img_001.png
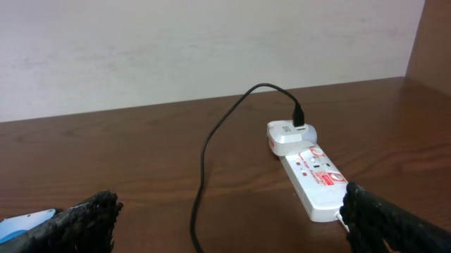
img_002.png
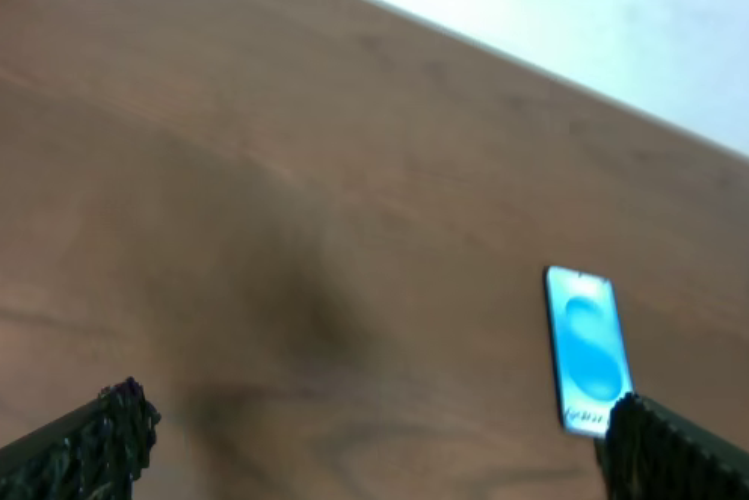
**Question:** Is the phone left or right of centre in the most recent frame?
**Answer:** right

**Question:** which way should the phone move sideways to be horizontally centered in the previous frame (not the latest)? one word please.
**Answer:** right

